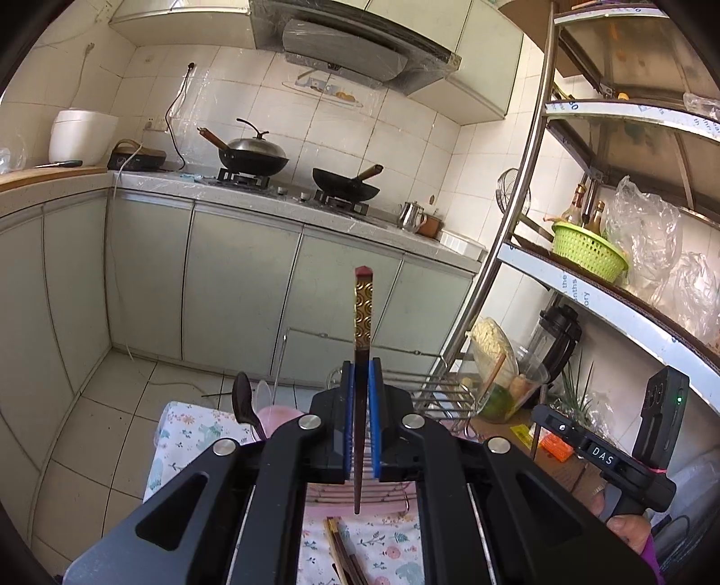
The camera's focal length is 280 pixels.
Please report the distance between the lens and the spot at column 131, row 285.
Its depth is about 788 mm.
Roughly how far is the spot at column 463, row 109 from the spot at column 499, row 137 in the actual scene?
That's roughly 251 mm.
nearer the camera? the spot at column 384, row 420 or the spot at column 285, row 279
Closer: the spot at column 384, row 420
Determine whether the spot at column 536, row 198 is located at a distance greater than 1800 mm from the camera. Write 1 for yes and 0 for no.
0
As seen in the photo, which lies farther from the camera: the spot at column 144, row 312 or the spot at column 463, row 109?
The farther one is the spot at column 463, row 109.
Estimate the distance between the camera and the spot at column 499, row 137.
1099 mm, roughly.
